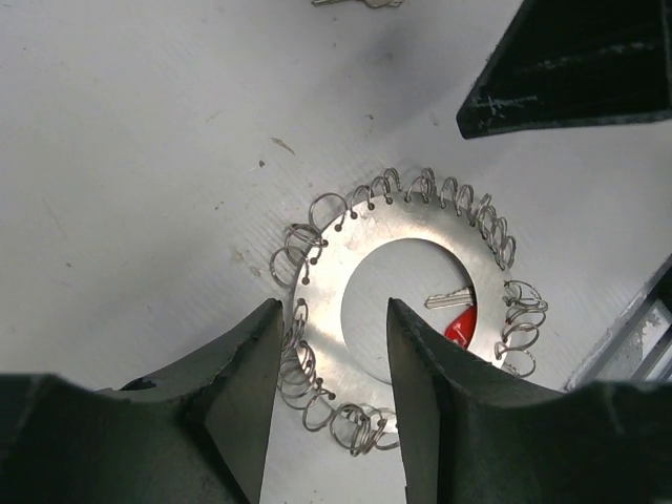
**Say whether the surface at (68, 462) is located less than 3 in from the camera that shot this.
1: Yes 2: No**
1: Yes

**Tell me: the surface at (632, 308) or the surface at (111, 108), which is nearer the camera?
1: the surface at (111, 108) 2: the surface at (632, 308)**
1: the surface at (111, 108)

**I want to know how far the surface at (68, 462) is from the surface at (14, 382). Give it in inches.**
0.3 in.

**please estimate depth for the surface at (247, 71)
1: 9.1 in 2: 14.4 in**
1: 9.1 in

**Please tell me the depth of the surface at (652, 295) as seen from the camera.
1: 11.6 in 2: 20.7 in**
1: 11.6 in

**Where along the depth axis is the surface at (14, 382), counting from the camera?
1: 1.3 in 2: 0.3 in 3: 0.6 in 4: 0.1 in**
1: 1.3 in

**what depth is the surface at (255, 102) at
1: 5.5 in 2: 9.1 in**
2: 9.1 in

**Estimate the distance that separates the surface at (247, 71) and the surface at (111, 108).
1: 2.9 in 2: 1.8 in**
1: 2.9 in

